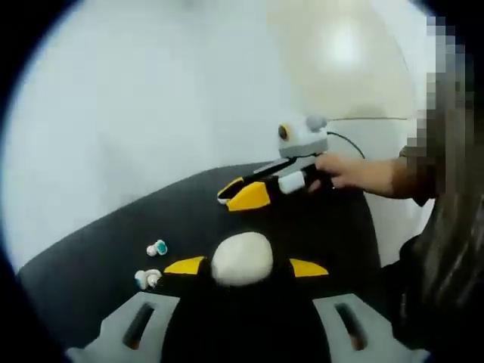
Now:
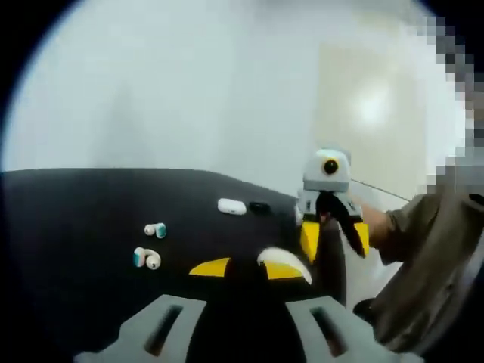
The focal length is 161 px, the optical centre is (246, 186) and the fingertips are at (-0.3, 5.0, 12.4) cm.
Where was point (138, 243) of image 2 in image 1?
[139, 267]
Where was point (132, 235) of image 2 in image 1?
[136, 261]
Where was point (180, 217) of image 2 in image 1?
[180, 227]
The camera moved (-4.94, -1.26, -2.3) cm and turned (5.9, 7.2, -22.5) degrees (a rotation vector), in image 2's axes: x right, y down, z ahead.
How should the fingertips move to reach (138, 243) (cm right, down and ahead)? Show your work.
Match in image 1: (139, 267)
Lens distortion: too large to triangulate
Estimated depth ≈ 14.0 cm
Right of the camera ≈ -12.0 cm
Down from the camera ≈ 6.4 cm
From the fingertips = (right, down, depth) - fingertips = (-12.0, 6.4, 14.0) - (-0.3, 5.0, 12.4) = (-11.7, 1.4, 1.6) cm
If I closed now, would that point be between the fingertips? no
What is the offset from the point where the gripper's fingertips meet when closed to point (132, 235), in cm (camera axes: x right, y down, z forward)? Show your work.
Match in image 1: (136, 261)
Lens distortion: too large to triangulate
Estimated depth ≈ 14.9 cm
Right of the camera ≈ -13.6 cm
Down from the camera ≈ 5.9 cm
From the fingertips = (right, down, depth) - fingertips = (-13.6, 5.9, 14.9) - (-0.3, 5.0, 12.4) = (-13.3, 0.9, 2.5) cm
If I closed now, would that point be between the fingertips? no
